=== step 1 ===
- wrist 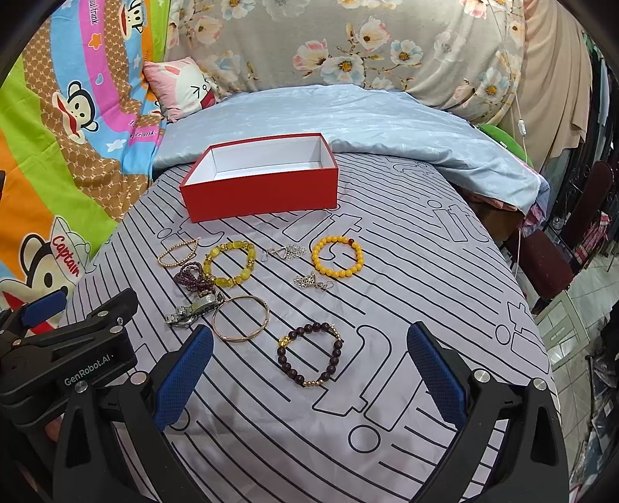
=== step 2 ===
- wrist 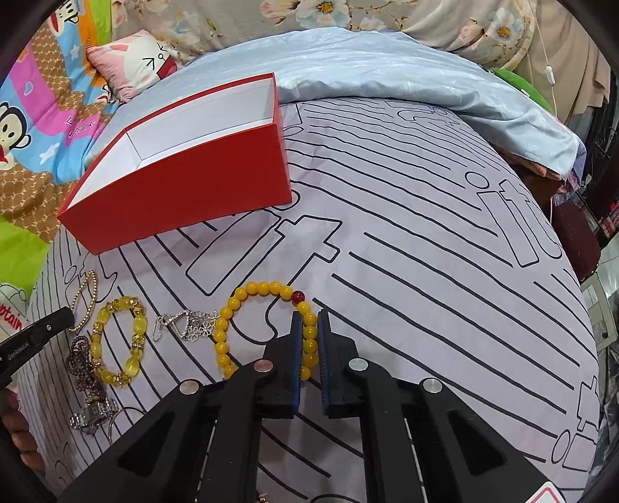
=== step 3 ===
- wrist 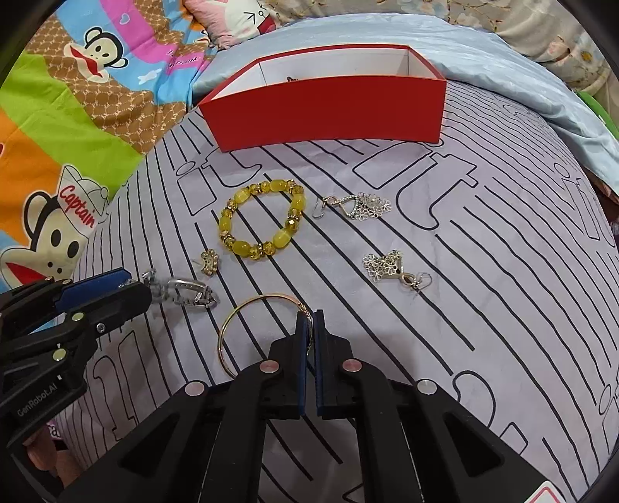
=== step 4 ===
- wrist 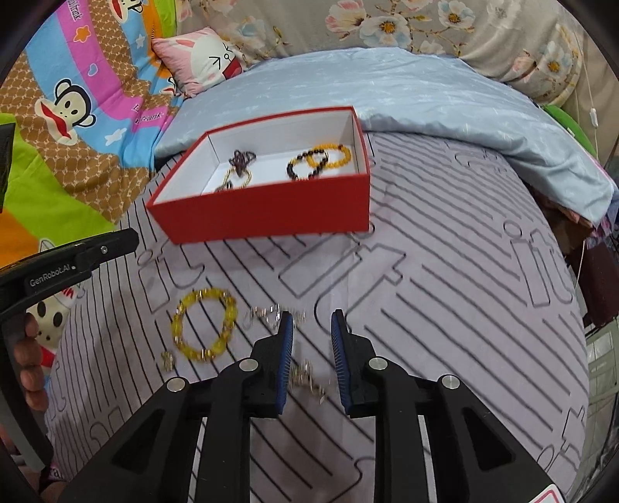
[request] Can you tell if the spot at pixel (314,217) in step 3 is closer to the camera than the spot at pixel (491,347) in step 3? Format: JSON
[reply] {"answer": false}
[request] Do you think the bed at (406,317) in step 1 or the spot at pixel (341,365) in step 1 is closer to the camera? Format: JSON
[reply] {"answer": "spot at pixel (341,365) in step 1"}
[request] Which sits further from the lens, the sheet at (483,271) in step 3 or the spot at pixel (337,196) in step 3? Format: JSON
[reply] {"answer": "spot at pixel (337,196) in step 3"}
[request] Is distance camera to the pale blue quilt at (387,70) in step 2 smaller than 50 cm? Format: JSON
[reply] {"answer": true}
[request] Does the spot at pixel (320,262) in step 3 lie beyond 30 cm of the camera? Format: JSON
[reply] {"answer": false}
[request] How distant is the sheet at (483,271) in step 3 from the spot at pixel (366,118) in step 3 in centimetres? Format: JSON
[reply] {"answer_cm": 15.4}
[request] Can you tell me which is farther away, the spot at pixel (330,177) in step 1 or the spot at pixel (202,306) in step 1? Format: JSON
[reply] {"answer": "spot at pixel (330,177) in step 1"}
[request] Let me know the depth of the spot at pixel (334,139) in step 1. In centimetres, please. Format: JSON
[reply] {"answer_cm": 48.6}
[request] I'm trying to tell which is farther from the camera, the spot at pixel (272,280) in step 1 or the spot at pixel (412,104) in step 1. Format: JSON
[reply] {"answer": "spot at pixel (412,104) in step 1"}
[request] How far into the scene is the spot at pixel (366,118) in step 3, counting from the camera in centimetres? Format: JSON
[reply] {"answer_cm": 17.9}
